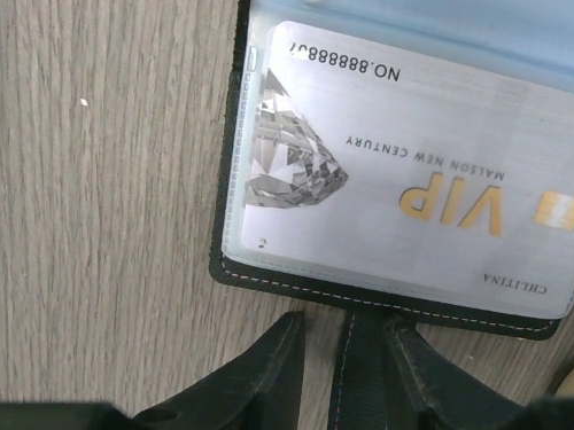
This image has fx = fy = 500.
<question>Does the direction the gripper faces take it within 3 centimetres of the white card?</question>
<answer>No</answer>
